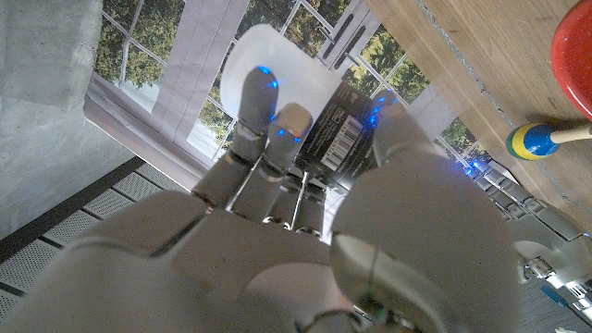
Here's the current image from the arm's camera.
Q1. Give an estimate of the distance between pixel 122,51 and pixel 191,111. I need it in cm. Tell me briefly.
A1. Pixel 122,51 and pixel 191,111 sit about 26.5 cm from each other.

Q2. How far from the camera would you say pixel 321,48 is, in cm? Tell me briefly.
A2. The z-distance from the camera to pixel 321,48 is 62.3 cm.

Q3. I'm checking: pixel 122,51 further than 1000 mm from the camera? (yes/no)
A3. No

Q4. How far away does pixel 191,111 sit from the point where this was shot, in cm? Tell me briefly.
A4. Seen from the camera, pixel 191,111 lies at a depth of 75.5 cm.

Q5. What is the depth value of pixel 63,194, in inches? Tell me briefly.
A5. From the viewpoint of this photo, pixel 63,194 is 43.2 in away.

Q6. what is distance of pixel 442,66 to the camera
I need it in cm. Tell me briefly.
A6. The camera is separated from pixel 442,66 by 47.8 cm.

